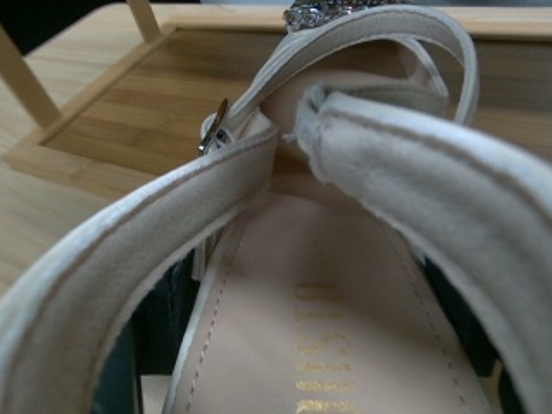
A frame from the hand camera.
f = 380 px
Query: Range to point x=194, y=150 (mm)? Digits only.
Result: 244
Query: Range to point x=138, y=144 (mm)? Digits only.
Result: 260
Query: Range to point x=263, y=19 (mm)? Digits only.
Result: 346
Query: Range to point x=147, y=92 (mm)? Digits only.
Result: 304
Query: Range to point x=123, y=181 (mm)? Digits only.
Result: 229
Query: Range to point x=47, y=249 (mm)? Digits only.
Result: 217
